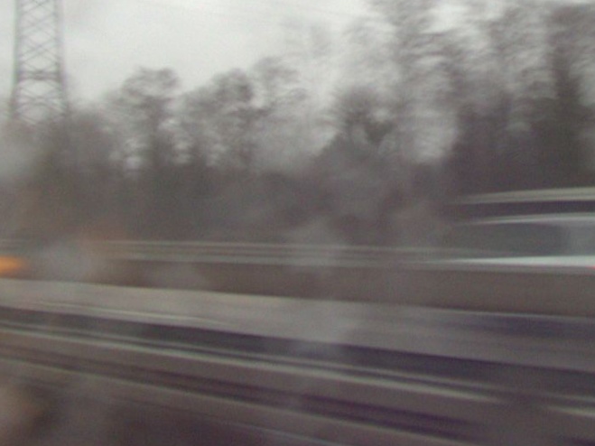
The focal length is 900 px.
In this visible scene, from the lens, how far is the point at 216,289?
5.05 m

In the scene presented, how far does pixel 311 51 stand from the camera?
56.0 meters

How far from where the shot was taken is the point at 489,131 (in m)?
49.9

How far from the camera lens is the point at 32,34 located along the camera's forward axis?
2960 millimetres

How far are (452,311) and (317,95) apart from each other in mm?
53457

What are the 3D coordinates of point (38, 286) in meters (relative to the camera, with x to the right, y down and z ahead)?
(-1.81, 0.43, 6.52)

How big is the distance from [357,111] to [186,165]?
18389 mm

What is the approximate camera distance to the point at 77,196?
67.1 meters

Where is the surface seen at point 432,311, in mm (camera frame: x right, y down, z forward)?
(648, 411, 4270)

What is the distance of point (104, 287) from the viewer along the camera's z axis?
5.82 m

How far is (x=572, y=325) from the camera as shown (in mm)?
3448

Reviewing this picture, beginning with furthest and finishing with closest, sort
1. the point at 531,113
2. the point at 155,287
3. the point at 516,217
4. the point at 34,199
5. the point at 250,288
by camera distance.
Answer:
the point at 34,199 > the point at 531,113 > the point at 155,287 > the point at 250,288 > the point at 516,217

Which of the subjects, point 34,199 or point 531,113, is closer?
point 531,113

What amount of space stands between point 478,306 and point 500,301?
0.13 m

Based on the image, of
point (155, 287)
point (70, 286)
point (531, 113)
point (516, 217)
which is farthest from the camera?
point (531, 113)

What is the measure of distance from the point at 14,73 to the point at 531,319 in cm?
217

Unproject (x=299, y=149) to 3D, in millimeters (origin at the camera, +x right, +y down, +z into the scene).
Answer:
(289, -6332, 80146)

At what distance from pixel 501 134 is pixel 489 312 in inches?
1874

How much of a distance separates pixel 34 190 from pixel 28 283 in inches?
2418

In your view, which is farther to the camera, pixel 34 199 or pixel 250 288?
pixel 34 199

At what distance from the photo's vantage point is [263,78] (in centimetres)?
7464

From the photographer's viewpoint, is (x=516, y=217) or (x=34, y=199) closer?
(x=516, y=217)

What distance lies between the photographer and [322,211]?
56.5m
